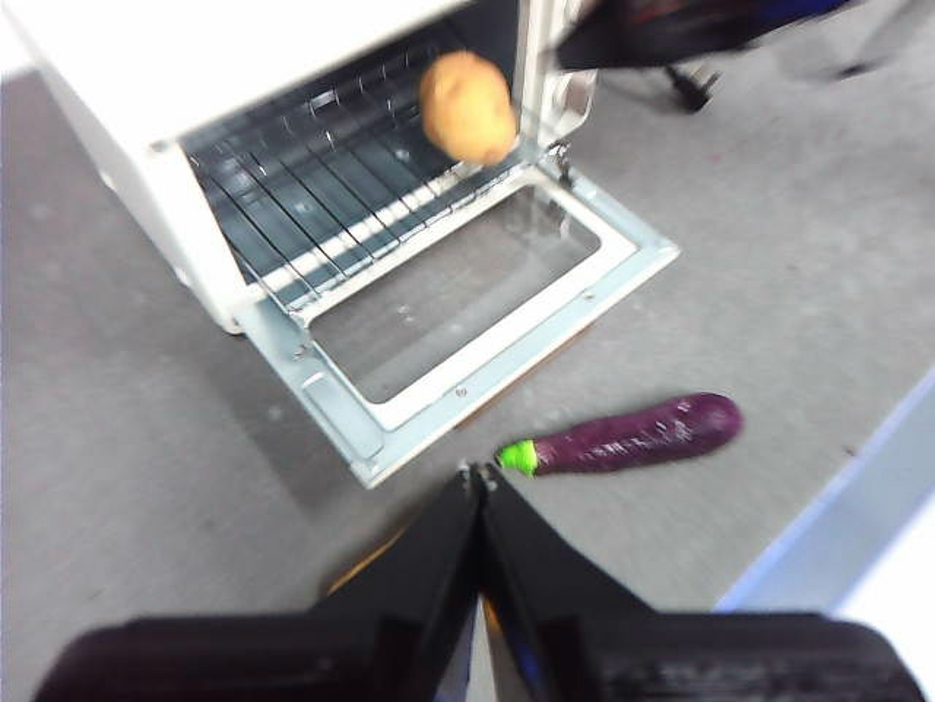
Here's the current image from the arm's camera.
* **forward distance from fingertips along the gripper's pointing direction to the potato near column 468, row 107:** 39.9 centimetres
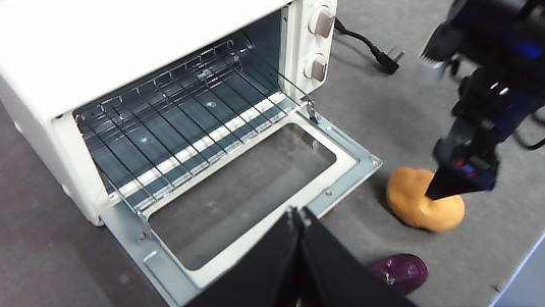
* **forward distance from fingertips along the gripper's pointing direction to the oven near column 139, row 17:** 36.9 centimetres
